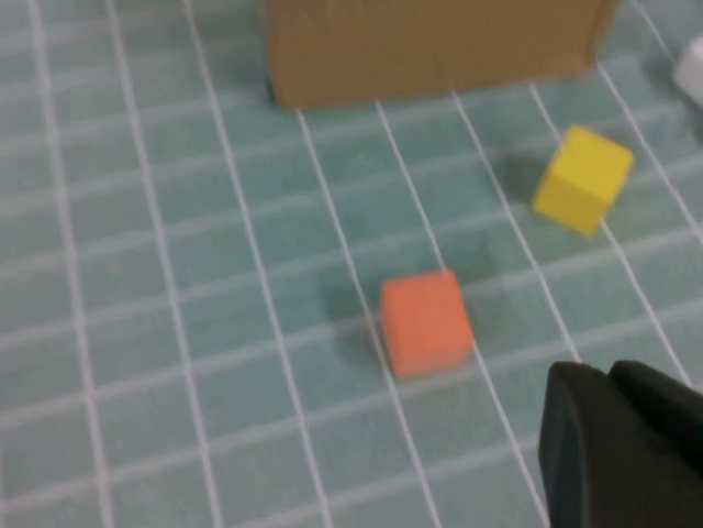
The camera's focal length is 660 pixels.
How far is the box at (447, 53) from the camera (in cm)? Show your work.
True size ≈ 19.8 cm
Edge pixels: (268, 53), (594, 53)
Apparent size = 594 - 268 = 326 px
Distance from the camera = focal length · true size / apparent size = 660 · 19.8 / 326 = 40.1 cm
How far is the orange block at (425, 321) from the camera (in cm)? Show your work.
True size ≈ 4.8 cm
Edge pixels: (416, 276), (435, 369)
Apparent size = √((435 - 416)² + (369 - 276)²) = 95 px
Distance from the camera = focal length · true size / apparent size = 660 · 4.8 / 95 = 33.3 cm
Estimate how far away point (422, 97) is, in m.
0.421
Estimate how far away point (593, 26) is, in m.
0.392
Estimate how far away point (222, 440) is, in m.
0.327
